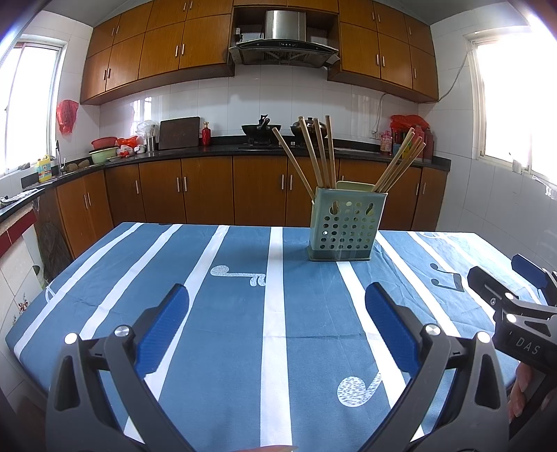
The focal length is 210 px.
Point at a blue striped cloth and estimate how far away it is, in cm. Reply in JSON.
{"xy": [277, 353], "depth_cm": 21.1}
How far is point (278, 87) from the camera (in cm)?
165.9
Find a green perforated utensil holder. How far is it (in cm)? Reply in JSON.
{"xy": [347, 212], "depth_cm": 35.7}
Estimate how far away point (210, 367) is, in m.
0.18
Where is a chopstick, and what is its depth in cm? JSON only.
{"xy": [323, 162], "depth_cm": 30.8}
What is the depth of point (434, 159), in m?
1.64
